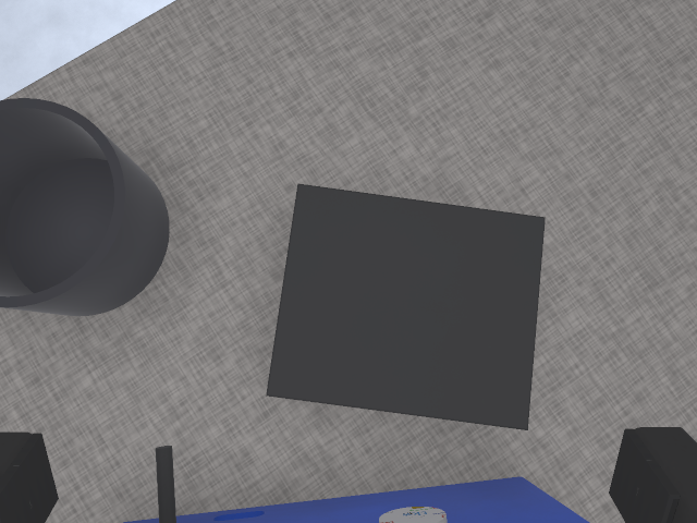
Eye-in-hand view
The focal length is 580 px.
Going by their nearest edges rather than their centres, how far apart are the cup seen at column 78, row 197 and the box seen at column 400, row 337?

0.074 metres.

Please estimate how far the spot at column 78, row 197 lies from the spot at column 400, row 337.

0.204 metres.

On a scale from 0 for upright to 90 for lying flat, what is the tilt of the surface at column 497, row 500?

0 degrees.

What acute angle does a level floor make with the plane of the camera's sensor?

9 degrees.

